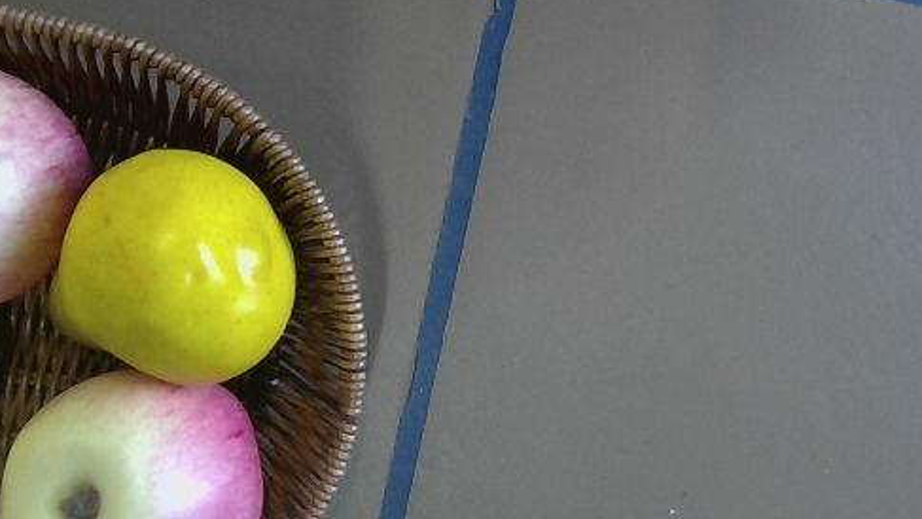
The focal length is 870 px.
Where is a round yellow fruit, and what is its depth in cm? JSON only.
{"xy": [175, 275], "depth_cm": 26.1}
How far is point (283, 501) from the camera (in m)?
0.317
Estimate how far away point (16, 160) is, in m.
0.271
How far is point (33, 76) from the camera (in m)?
0.306
